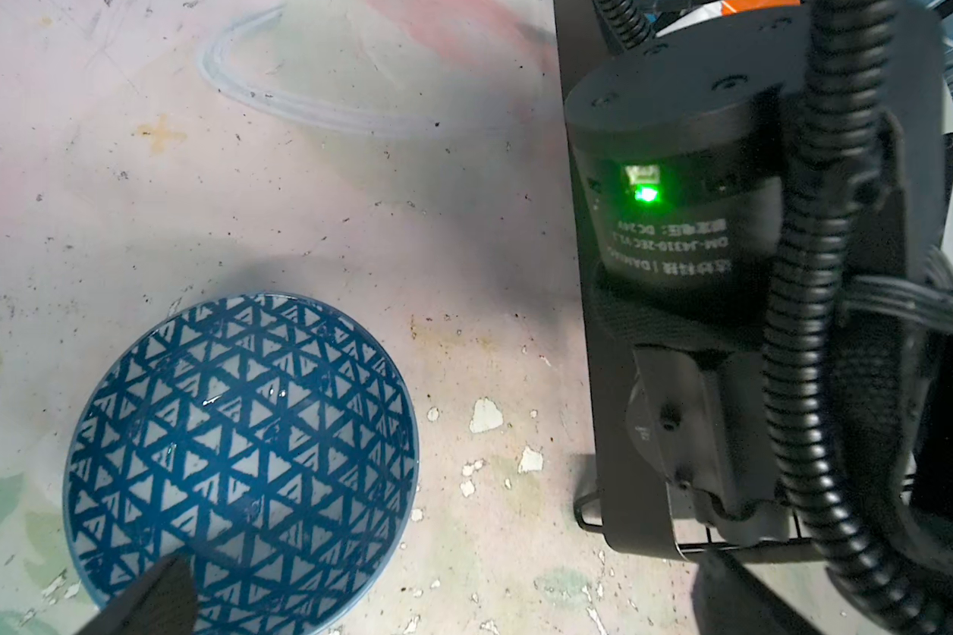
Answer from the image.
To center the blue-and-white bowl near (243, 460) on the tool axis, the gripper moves 8.6 cm left and 8.2 cm down.
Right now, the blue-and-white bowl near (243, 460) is 15.6 cm from the gripper tips.
